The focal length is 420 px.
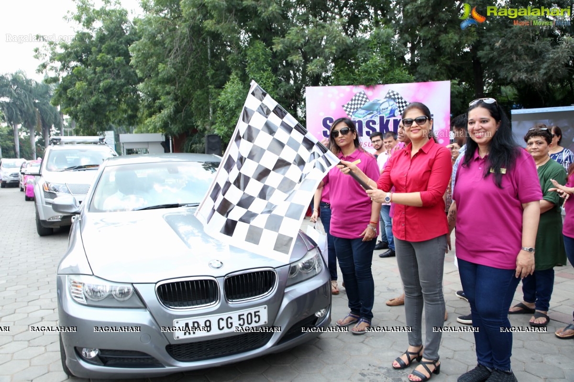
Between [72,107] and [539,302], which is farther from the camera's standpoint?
[72,107]

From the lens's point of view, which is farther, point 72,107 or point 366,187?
point 72,107

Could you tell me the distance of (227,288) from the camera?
271 cm

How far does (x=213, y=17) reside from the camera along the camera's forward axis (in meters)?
12.2

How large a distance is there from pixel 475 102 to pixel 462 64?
1058 cm

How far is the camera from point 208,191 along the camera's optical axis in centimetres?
291

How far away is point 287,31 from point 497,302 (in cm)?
1051

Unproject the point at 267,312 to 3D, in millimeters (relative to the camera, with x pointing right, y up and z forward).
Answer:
(-130, -793, 2746)

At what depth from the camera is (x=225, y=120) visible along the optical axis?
11.3 meters

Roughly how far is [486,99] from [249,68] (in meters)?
9.49

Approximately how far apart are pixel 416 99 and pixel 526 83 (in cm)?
317

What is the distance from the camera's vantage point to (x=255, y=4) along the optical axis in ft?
36.7

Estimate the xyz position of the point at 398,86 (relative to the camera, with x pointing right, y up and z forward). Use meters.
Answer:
(2.49, 2.34, 9.42)

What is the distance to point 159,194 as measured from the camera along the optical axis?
406 centimetres

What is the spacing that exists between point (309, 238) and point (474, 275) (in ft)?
4.35

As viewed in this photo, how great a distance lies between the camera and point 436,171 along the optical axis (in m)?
2.66

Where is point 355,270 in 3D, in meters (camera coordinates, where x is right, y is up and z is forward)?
(0.58, -0.67, 3.56)

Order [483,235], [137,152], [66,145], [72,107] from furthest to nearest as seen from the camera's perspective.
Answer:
[137,152], [72,107], [66,145], [483,235]

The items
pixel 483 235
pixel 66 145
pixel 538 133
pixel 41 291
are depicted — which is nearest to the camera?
pixel 483 235

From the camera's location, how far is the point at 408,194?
268cm

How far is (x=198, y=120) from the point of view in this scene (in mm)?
14531

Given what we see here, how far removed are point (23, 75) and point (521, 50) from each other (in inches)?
2400

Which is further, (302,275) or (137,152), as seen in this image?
(137,152)
